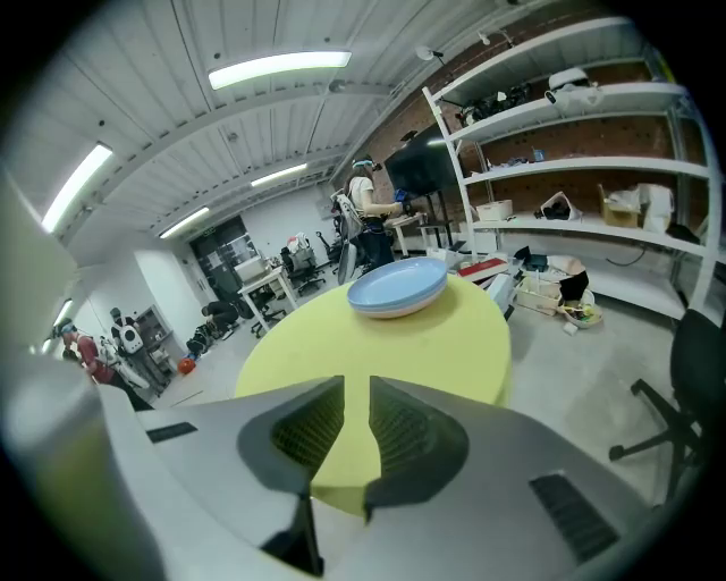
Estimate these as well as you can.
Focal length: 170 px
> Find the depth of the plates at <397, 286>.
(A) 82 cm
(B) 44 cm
(B) 44 cm
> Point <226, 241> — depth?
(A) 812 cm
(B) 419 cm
(B) 419 cm
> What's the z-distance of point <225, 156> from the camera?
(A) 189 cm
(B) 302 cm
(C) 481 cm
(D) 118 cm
(A) 189 cm
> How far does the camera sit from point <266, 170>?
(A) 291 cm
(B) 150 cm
(A) 291 cm
